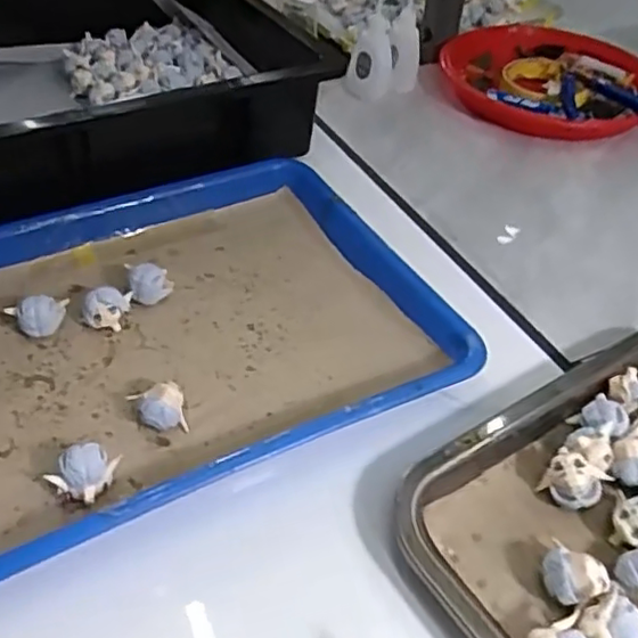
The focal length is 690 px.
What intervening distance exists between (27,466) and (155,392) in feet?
0.256

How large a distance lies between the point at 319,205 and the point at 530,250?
6.35 inches

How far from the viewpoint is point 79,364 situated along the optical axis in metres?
0.425

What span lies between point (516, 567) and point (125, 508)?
0.617 feet

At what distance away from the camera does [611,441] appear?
1.268ft

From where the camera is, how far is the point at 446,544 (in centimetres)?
35.5

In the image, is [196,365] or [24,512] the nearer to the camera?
[24,512]

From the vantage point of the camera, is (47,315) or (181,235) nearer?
(47,315)

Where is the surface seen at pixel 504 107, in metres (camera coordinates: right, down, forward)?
(0.174, -0.201, 0.659)

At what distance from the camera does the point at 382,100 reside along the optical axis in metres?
0.683

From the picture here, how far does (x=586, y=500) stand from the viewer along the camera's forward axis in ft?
1.188

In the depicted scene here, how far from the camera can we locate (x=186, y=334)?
0.449m

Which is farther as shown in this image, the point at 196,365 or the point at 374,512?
the point at 196,365

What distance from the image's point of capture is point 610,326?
1.562 feet

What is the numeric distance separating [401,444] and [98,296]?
20.7cm

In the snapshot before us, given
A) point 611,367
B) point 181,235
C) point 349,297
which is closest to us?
point 611,367

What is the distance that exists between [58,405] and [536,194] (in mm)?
403

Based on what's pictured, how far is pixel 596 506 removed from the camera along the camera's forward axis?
37.4 centimetres

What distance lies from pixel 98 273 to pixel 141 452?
0.544 ft

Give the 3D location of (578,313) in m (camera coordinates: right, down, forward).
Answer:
(0.172, -0.005, 0.480)

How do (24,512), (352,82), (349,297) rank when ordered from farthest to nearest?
(352,82)
(349,297)
(24,512)

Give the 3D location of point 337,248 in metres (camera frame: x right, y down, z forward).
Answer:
(0.013, -0.052, 0.509)

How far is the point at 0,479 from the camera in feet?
1.193
